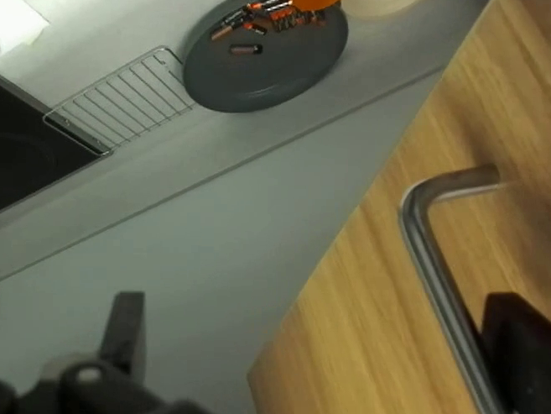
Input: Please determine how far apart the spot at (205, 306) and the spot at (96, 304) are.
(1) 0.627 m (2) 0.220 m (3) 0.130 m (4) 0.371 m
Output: 2
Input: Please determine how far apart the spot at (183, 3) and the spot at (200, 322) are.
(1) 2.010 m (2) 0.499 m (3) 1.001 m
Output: 2
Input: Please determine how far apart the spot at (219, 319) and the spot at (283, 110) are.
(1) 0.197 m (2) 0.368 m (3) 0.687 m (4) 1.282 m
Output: 2
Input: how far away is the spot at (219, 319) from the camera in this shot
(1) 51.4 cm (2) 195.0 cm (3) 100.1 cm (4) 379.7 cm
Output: 3
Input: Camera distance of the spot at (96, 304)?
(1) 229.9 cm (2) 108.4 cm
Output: 2
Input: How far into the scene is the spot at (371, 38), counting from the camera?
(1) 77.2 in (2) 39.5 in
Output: 2
